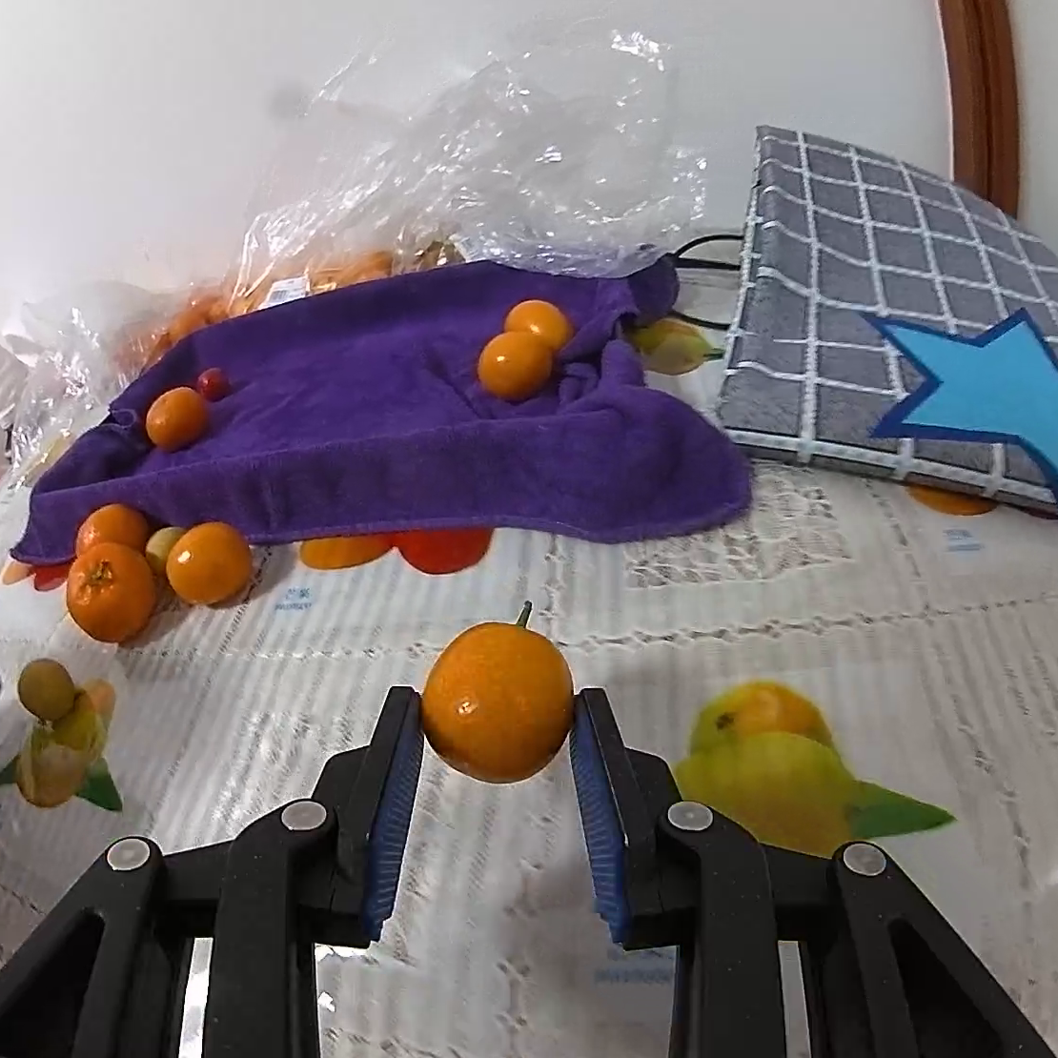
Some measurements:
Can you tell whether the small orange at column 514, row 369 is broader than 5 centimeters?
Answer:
No.
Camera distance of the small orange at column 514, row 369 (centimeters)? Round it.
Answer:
26 centimeters.
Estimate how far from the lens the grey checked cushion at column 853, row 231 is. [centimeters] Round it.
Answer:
26 centimeters.
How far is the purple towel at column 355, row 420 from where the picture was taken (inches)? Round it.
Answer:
11 inches.
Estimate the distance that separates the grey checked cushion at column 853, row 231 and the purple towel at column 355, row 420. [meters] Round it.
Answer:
0.31 meters.
